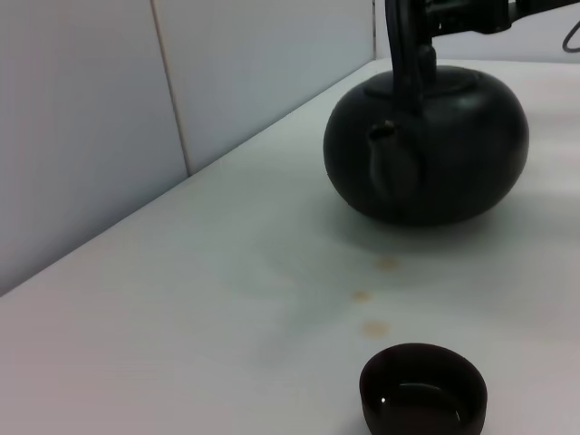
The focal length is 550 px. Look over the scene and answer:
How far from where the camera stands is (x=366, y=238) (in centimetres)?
37.8

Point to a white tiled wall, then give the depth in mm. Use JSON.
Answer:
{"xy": [137, 109], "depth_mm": 443}

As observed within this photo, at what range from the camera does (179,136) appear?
1.602ft

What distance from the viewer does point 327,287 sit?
336 millimetres

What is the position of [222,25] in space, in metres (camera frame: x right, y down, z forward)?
(-0.055, -0.175, 0.501)

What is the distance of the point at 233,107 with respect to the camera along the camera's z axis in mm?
539

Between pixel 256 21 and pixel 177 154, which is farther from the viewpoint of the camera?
pixel 256 21

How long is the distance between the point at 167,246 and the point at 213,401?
156 mm

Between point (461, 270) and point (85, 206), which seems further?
point (85, 206)

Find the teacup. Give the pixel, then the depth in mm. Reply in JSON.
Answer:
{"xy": [423, 399], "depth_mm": 251}

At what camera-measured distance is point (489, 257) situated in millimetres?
343

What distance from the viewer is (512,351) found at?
275 mm

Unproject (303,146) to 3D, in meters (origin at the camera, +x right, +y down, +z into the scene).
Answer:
(0.019, -0.071, 0.533)

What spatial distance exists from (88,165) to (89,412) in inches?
8.07

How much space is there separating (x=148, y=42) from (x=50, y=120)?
0.104m

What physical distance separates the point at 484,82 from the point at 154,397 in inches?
10.19

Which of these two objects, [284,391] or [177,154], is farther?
[177,154]

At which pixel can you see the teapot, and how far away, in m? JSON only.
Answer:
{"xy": [435, 154], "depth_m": 0.321}

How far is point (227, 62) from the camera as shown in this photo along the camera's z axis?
0.517 meters

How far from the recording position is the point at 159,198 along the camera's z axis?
47.2cm
